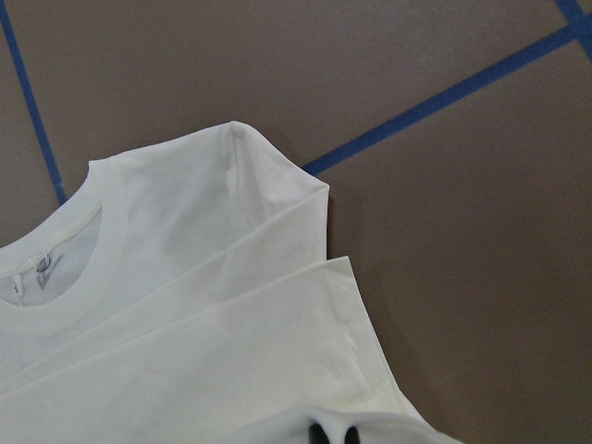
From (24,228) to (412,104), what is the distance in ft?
1.13

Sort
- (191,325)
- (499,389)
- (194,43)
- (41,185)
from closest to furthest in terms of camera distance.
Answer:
(499,389) < (191,325) < (194,43) < (41,185)

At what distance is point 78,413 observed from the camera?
1.117 ft

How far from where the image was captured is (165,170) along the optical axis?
1.100 ft

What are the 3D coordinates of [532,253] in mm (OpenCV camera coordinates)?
(142, 20, 257)

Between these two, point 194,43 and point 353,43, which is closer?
point 353,43

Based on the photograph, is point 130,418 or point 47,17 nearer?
point 130,418

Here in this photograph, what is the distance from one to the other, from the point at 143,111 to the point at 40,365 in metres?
0.23

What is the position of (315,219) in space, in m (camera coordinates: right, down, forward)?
(0.013, -0.001, 0.296)

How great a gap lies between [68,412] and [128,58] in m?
0.29

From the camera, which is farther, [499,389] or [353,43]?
[353,43]

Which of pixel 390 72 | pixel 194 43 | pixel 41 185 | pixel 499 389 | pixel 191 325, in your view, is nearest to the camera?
pixel 499 389

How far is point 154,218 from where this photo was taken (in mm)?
334

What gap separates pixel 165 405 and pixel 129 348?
5.1cm

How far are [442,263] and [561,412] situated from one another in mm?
106

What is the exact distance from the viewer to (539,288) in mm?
255

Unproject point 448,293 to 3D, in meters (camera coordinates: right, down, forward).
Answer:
(0.095, 0.046, 0.270)

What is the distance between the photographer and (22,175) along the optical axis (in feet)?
1.26

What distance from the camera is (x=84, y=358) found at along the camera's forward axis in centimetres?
34.1

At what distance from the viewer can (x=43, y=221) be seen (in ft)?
1.23

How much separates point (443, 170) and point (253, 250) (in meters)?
0.14

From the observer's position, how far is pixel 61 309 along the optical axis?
1.155 ft

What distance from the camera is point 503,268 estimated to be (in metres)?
0.26
